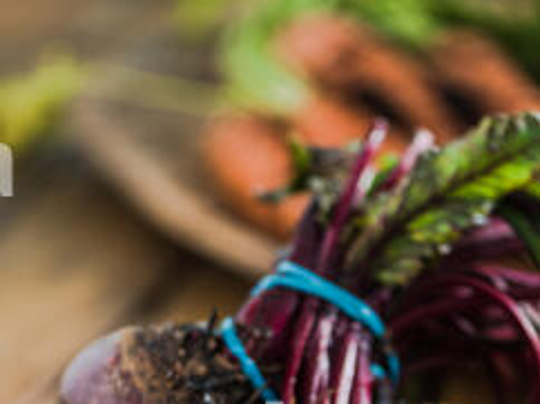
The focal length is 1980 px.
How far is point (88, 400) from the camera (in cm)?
57.0
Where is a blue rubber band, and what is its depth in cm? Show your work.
Pixel: (333, 297)
Endpoints: (277, 266), (398, 360)
Span in the image = sqrt((398 - 277)^2 + (360 - 266)^2) = 153 px
Real span: about 4.6 cm
Distance from the camera = focal length * real span / span in the image = 1980 * 4.6 / 153 = 59.5 cm
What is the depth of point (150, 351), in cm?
57.2
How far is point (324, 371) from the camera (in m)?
0.58
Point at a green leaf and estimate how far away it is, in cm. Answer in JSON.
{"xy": [456, 193], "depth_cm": 59.2}
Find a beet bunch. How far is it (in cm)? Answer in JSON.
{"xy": [340, 369], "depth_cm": 58.6}
